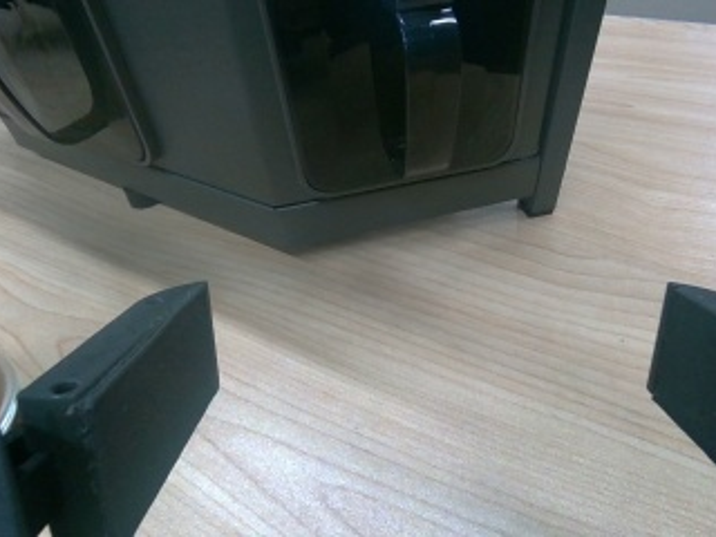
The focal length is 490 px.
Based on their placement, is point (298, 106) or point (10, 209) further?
point (10, 209)

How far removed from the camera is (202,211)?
0.543ft

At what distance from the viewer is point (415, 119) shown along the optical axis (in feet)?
0.360

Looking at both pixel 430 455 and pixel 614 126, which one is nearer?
pixel 430 455

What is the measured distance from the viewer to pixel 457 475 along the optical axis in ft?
0.340

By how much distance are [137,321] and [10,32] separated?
0.114 m

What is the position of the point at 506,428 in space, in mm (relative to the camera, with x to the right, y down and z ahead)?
(35, 37, 111)

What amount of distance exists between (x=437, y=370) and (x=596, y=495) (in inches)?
1.76

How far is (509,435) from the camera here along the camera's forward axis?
0.109m

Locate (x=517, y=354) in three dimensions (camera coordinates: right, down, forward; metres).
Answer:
(0.042, 0.023, 0.126)

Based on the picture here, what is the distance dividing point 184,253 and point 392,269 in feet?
0.235

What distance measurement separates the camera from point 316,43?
109 millimetres

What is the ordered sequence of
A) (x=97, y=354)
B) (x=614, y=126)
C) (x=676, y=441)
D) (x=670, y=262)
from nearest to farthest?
(x=97, y=354) → (x=676, y=441) → (x=670, y=262) → (x=614, y=126)

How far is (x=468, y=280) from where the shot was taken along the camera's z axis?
148mm

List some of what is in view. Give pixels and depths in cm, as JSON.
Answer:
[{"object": "rack", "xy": [285, 101], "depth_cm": 11.8}]

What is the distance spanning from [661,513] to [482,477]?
0.117 ft

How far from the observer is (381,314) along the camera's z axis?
0.140 meters

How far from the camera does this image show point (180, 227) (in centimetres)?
18.1
